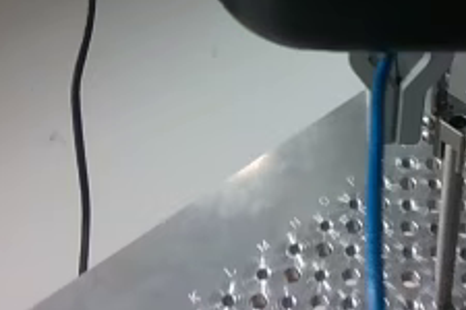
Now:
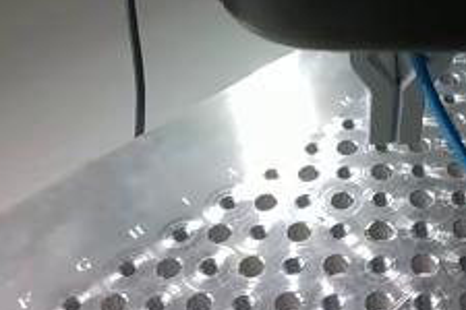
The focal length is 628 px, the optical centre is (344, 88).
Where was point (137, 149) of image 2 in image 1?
[80, 289]
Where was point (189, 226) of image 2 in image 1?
out of view
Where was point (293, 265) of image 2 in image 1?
out of view
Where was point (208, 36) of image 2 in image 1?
[174, 5]
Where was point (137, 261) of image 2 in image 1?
out of view
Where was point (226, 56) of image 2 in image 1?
[192, 28]
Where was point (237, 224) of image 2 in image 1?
out of view
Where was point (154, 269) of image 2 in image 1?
out of view
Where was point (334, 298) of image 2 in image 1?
out of view
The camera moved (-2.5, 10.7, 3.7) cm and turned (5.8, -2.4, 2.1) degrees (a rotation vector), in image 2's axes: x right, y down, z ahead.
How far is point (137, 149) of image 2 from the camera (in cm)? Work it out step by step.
Same point in image 1: (80, 289)
Lens distortion: small
With the camera's turn undone = (80, 289) rotated by (-5.8, 2.4, -2.1) degrees = (110, 367)
Disparity in y = 367 - 149 = 218 px
Pixels from centre = 367 - 88 = 279 px
Depth = (focal length * move down - pixels from centre * move ahead) / disparity = (628 * 10.7 - 279 * 3.7) / 218 = (6719.6 - 1032.3) / 218 = 5687.3 / 218 = 26.1 cm
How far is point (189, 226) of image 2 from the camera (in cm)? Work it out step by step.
Same point in image 1: out of view, so can't triangulate
Depth: about 22.5 cm
